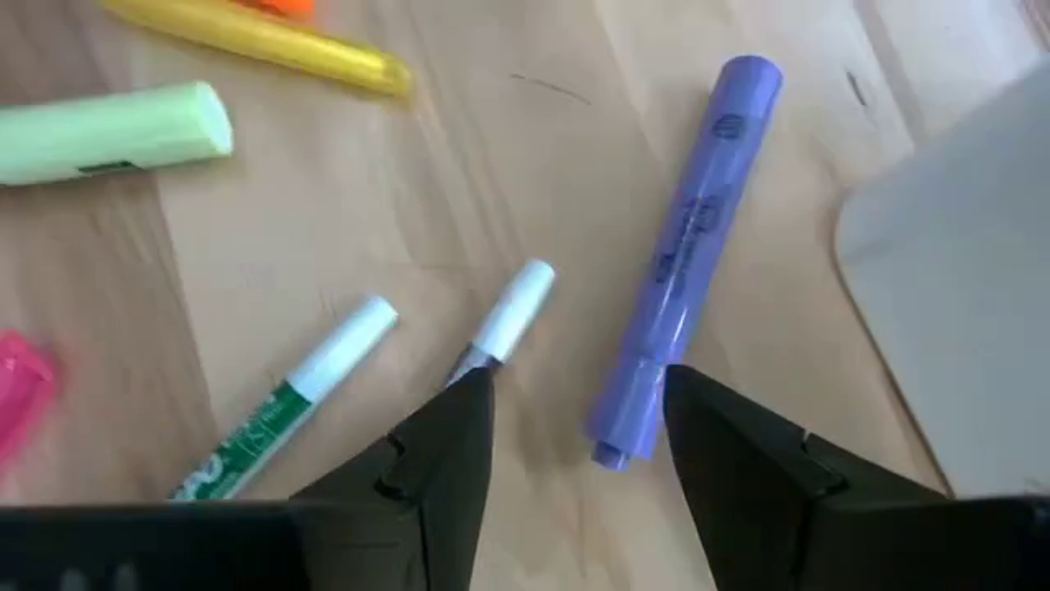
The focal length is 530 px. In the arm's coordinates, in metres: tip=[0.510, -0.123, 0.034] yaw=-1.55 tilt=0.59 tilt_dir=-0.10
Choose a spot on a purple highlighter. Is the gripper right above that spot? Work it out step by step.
Purple highlighter: pixel (681, 261)
Spot straight below the gripper: (562, 394)
Error right in the picture: about 0.031 m
Error up in the picture: about 0.034 m
Picture right, in the arm's axes = (cos(yaw), sin(yaw)) = (cos(-1.55), sin(-1.55)) = (0.021, -1.000)
Picture up, in the arm's axes = (-sin(yaw), cos(yaw)) = (1.000, 0.021)
Move = error right * picture right + error up * picture up = 0.031 * (0.021, -1.000) + 0.034 * (1.000, 0.021) = (0.035, -0.030) m
Goal = tip + move = (0.510, -0.123) + (0.035, -0.030) = (0.545, -0.153) m
Length of the move = sqrt(0.035^2 + (-0.030)^2) = 0.046 m
Lined up (within 0.02 m)? 0.046 >= 0.02, so no
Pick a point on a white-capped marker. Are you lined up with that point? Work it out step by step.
White-capped marker: pixel (499, 320)
Spot straight below the gripper: (562, 394)
Error right in the picture: about -0.018 m
Error up in the picture: about 0.018 m
Picture right, in the arm's axes = (cos(yaw), sin(yaw)) = (cos(-1.55), sin(-1.55)) = (0.021, -1.000)
Picture up, in the arm's axes = (-sin(yaw), cos(yaw)) = (1.000, 0.021)
Move = error right * picture right + error up * picture up = -0.018 * (0.021, -1.000) + 0.018 * (1.000, 0.021) = (0.018, 0.018) m
Goal = tip + move = (0.510, -0.123) + (0.018, 0.018) = (0.528, -0.105) m
Length of the move = sqrt(0.018^2 + 0.018^2) = 0.025 m
Lined up (within 0.02 m)? 0.025 >= 0.02, so no
